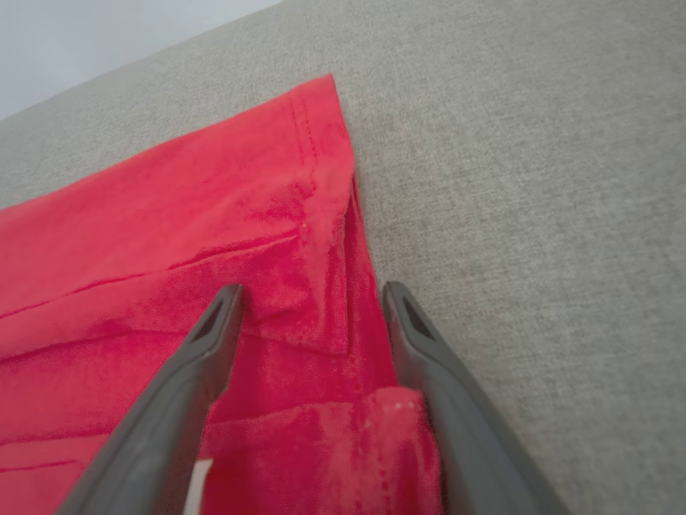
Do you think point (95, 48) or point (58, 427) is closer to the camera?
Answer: point (58, 427)
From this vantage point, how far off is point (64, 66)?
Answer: about 17.6 inches
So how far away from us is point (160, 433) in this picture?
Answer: about 2.4 inches
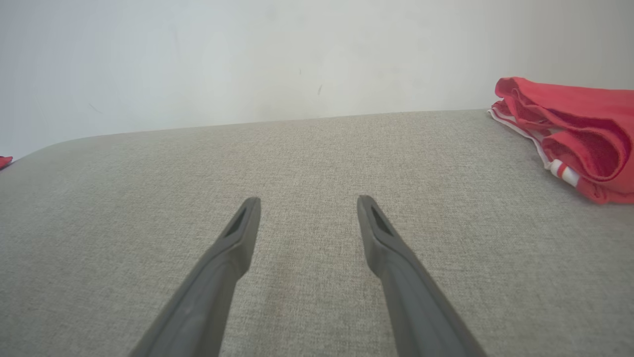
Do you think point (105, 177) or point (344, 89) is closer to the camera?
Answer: point (105, 177)
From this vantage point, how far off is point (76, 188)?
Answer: about 9.6 inches
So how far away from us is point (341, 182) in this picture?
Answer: about 7.6 inches
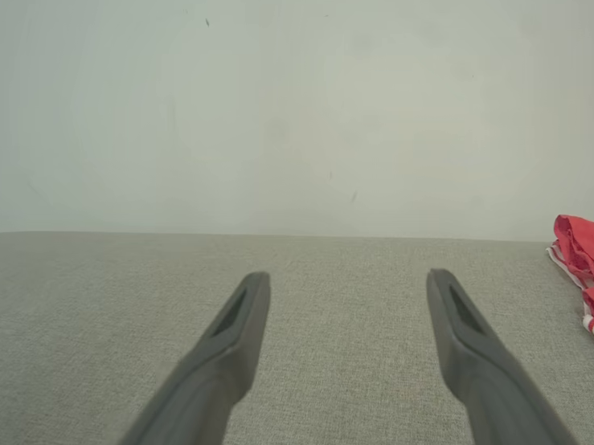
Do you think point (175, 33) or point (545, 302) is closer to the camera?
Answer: point (545, 302)
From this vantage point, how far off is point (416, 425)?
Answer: about 7.7 inches
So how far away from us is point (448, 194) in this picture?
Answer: about 21.6 inches
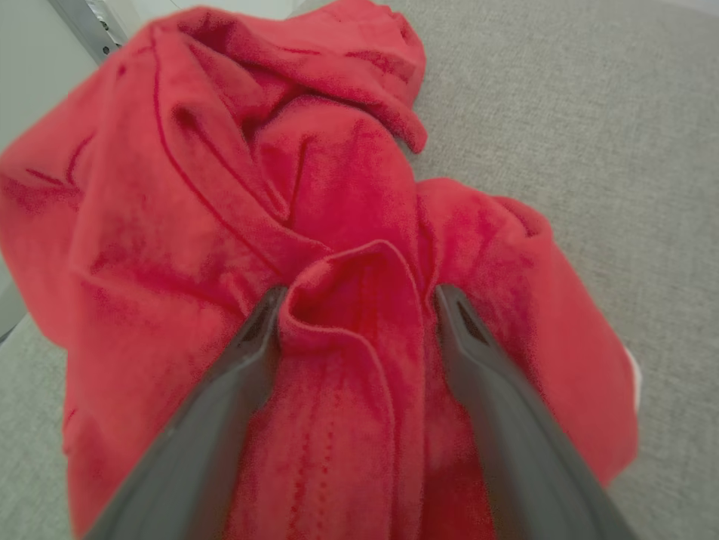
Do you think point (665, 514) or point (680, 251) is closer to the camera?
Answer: point (665, 514)
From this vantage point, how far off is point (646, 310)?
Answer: about 4.5 inches
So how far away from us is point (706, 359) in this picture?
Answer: about 4.1 inches
